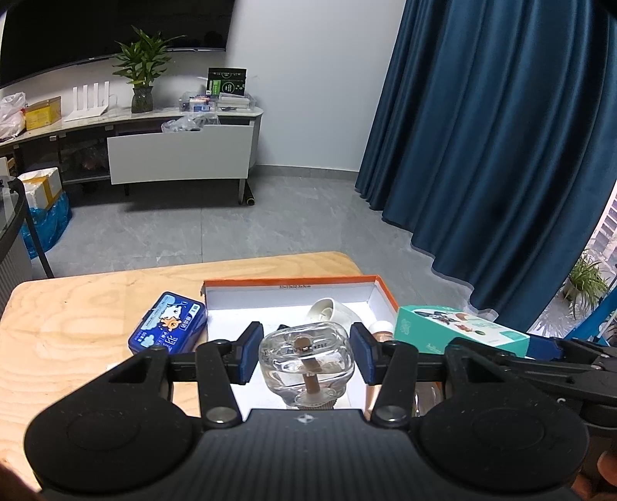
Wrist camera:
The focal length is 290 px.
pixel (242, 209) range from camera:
136 cm
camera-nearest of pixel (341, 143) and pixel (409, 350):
pixel (409, 350)
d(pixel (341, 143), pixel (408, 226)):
69 cm
